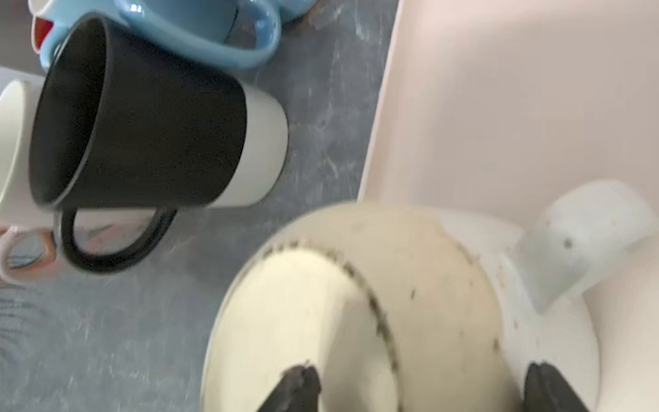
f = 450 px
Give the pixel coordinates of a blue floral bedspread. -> There isn't a blue floral bedspread in this view.
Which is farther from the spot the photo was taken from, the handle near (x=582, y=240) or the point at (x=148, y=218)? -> the point at (x=148, y=218)
